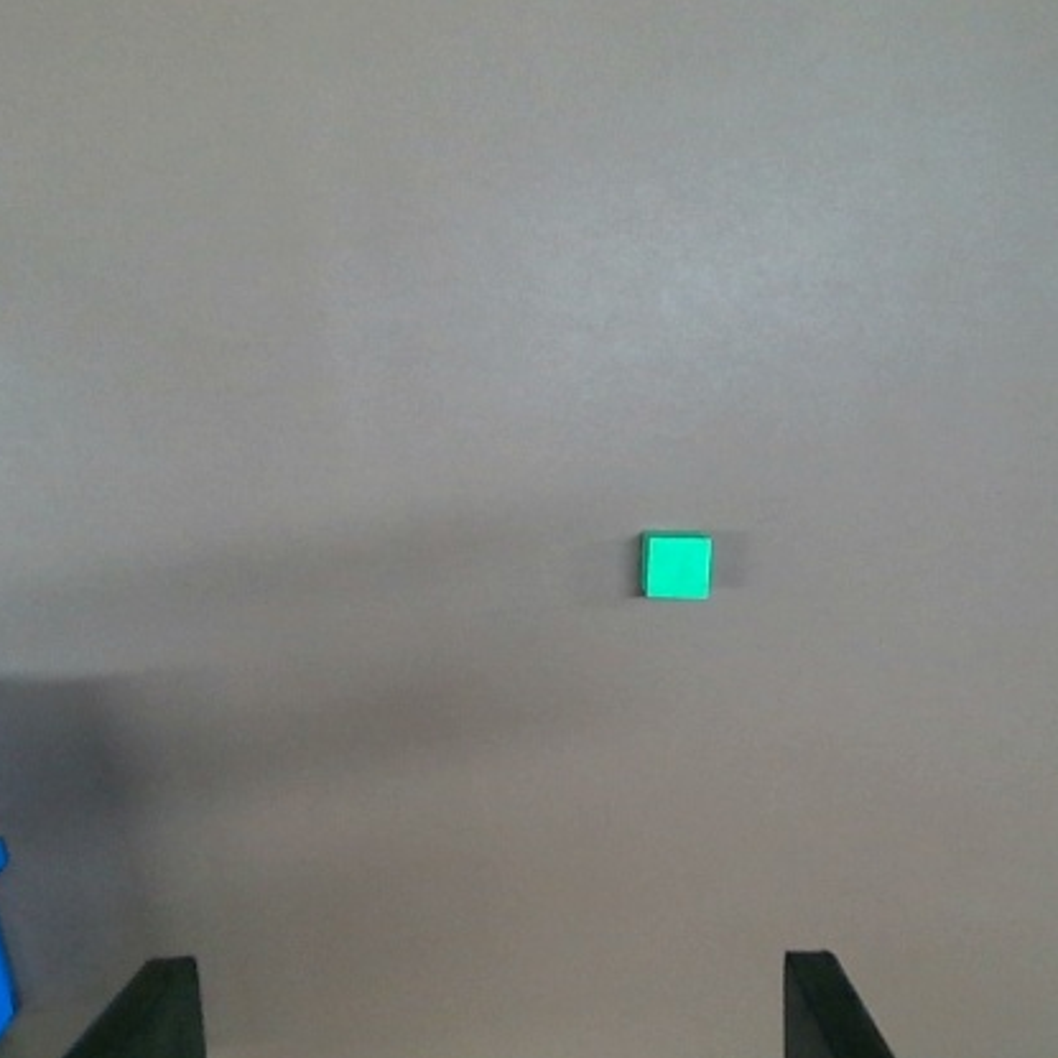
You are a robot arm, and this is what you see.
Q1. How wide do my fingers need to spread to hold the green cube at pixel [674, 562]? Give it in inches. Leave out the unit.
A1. 1.5

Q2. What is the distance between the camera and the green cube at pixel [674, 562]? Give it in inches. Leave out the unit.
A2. 22.1

